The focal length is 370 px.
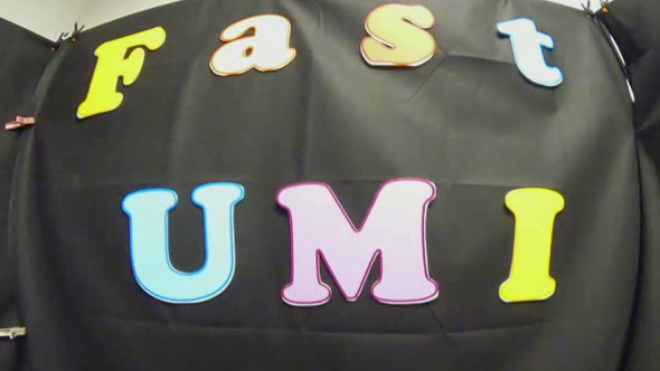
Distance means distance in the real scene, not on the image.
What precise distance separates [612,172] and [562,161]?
165 millimetres

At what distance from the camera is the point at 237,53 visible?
0.935 meters

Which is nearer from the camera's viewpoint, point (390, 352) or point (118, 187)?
point (390, 352)

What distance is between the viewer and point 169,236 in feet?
2.763

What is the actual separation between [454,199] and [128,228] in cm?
82.5

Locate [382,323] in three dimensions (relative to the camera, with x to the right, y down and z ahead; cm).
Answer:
(10.9, 35.0, 75.4)

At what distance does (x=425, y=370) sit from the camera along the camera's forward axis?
2.348ft

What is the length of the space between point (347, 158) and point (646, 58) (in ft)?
3.089

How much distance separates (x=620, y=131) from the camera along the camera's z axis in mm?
797

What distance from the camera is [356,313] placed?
2.511 feet

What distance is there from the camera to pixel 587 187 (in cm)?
77.3

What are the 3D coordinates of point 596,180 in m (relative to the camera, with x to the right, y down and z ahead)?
(0.681, -0.048, 0.774)

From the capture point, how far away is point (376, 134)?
855 millimetres

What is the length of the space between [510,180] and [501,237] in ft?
0.529

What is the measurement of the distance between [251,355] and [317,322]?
193 mm

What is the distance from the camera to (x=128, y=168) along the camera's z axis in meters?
0.893

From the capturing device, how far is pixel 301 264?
803mm

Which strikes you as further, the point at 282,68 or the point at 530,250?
the point at 282,68

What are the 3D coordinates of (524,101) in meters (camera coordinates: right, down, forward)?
(0.488, -0.278, 0.848)

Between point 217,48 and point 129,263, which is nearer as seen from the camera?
point 129,263

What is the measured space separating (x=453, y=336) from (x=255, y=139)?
2.331ft
